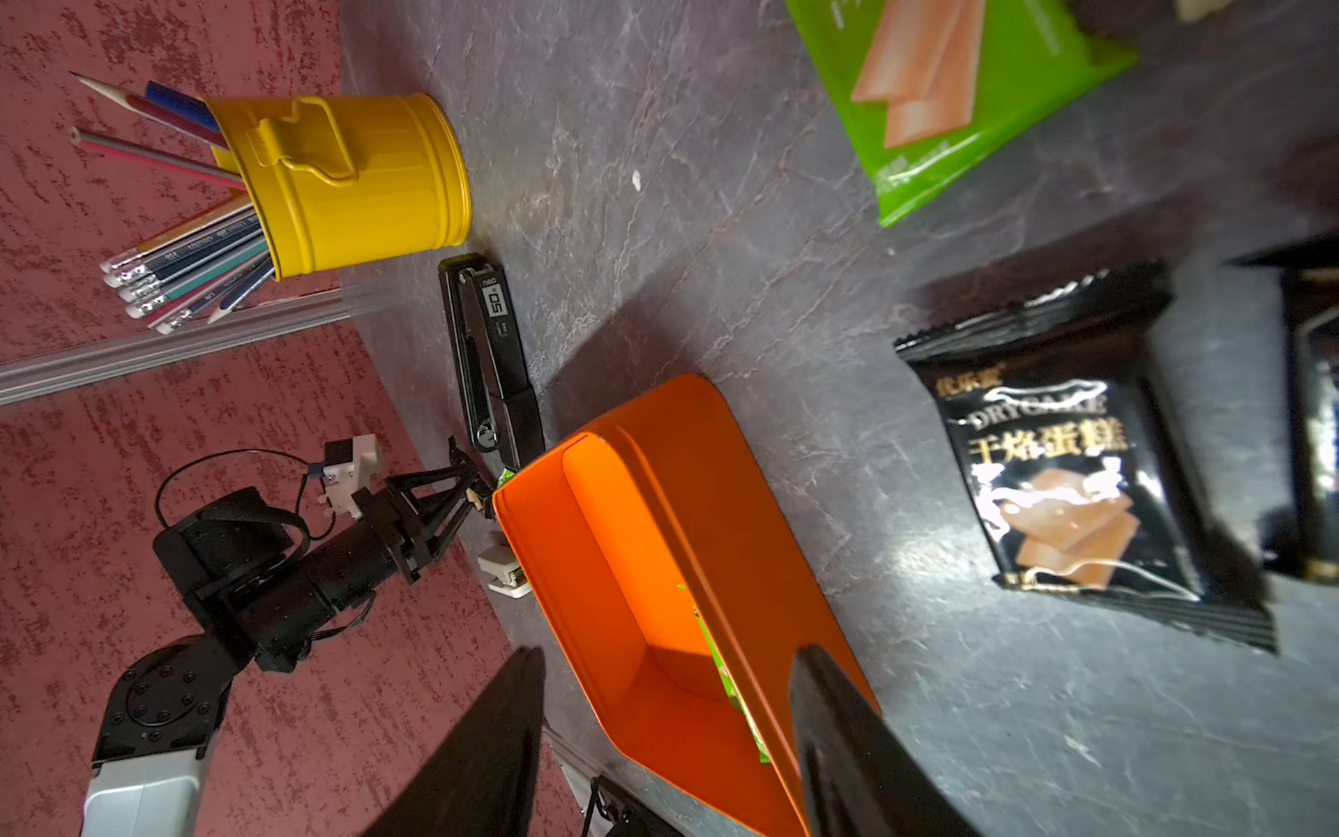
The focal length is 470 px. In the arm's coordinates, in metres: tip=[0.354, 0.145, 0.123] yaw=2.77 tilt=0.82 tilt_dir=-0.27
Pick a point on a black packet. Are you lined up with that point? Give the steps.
Black packet: at (1039, 379)
Where the gripper would land if it went straight down: (902, 447)
Gap right in the image ~ 0.029 m
Gap up in the image ~ 0.041 m
Image right, in the arm's axes = (cos(yaw), sin(yaw)) = (cos(2.77), sin(2.77)) = (-0.932, 0.363)
Image up, in the arm's axes = (-sin(yaw), cos(yaw)) = (-0.363, -0.932)
Move = gap right * image right + gap up * image up = 0.029 * (-0.932, 0.363) + 0.041 * (-0.363, -0.932) = (-0.042, -0.028) m
New position = tip + move = (0.354, 0.145) + (-0.042, -0.028) = (0.312, 0.117) m
Distance to move = sqrt((-0.042)**2 + (-0.028)**2) = 0.050 m
Lined up (within 0.02 m)? 0.050 >= 0.02, so no
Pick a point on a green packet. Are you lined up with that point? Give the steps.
Green packet: at (1043, 62)
Where the gripper would land if it went straight down: (902, 447)
Gap right in the image ~ 0.009 m
Gap up in the image ~ 0.100 m
Image right, in the arm's axes = (cos(yaw), sin(yaw)) = (cos(2.77), sin(2.77)) = (-0.932, 0.363)
Image up, in the arm's axes = (-sin(yaw), cos(yaw)) = (-0.363, -0.932)
Move = gap right * image right + gap up * image up = 0.009 * (-0.932, 0.363) + 0.100 * (-0.363, -0.932) = (-0.045, -0.090) m
New position = tip + move = (0.354, 0.145) + (-0.045, -0.090) = (0.309, 0.055) m
Distance to move = sqrt((-0.045)**2 + (-0.090)**2) = 0.101 m
Lined up (within 0.02 m)? 0.101 >= 0.02, so no
